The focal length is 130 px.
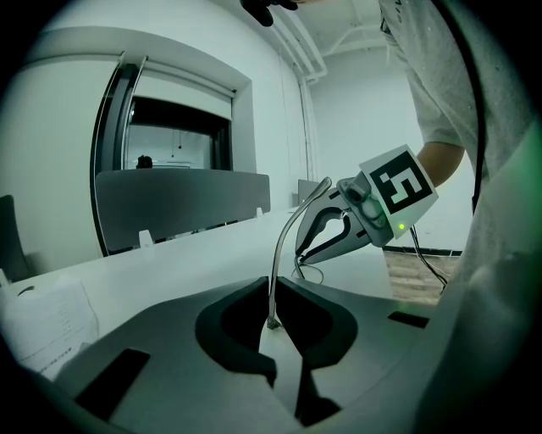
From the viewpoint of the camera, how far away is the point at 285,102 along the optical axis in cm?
118.6

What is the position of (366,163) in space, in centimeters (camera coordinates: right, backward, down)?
(11.1, -12.5, -6.2)

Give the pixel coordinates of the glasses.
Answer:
[279,253]

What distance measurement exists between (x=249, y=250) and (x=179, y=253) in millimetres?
205

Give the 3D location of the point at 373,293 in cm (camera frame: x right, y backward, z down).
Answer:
(15.8, -15.1, 12.4)

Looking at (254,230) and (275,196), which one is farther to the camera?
(275,196)

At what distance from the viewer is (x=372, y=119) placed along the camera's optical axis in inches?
49.82

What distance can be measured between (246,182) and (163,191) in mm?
414

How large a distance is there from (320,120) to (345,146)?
22.85 inches

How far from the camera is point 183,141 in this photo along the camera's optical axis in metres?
0.951

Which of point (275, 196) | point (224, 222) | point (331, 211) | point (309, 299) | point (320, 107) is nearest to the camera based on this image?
point (309, 299)

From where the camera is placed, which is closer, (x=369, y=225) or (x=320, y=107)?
(x=369, y=225)

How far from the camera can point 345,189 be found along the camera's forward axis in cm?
15.4

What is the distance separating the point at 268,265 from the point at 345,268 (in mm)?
162

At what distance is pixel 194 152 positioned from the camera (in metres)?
1.046

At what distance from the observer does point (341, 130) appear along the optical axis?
5.084 ft

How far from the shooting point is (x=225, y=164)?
975 millimetres

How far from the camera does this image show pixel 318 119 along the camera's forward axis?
1.693m
